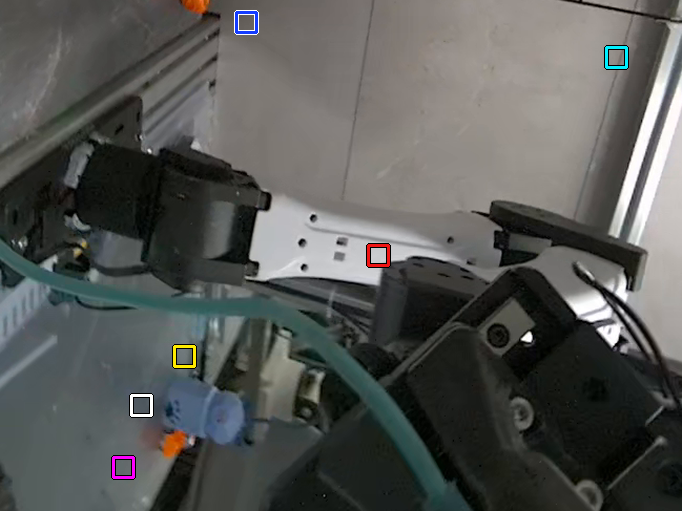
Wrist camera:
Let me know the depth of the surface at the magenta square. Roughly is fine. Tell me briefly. Close to 33in.
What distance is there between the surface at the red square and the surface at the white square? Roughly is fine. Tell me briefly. 17in
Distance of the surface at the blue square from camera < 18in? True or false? False
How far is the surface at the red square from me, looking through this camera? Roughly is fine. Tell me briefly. Approximately 21in.
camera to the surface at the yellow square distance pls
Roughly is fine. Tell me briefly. 39in or so.
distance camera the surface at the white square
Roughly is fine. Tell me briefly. About 33in from the camera.
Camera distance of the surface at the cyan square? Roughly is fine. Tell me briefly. The surface at the cyan square sits about 28in away.
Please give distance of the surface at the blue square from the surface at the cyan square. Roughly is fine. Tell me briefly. roughly 15in
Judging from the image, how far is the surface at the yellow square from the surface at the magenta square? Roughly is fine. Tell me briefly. That's roughly 7in.
